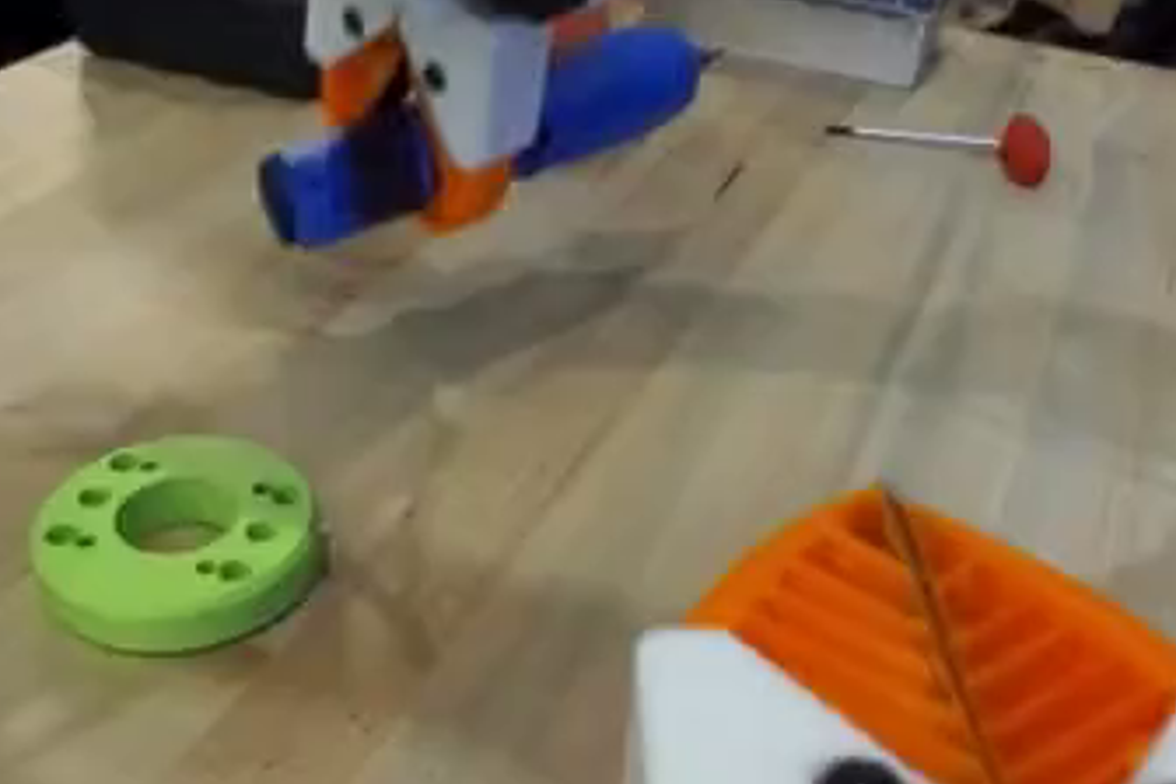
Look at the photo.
> Determine the physical width of the round green disc seen at (180, 533). Spell it out.
eight centimetres
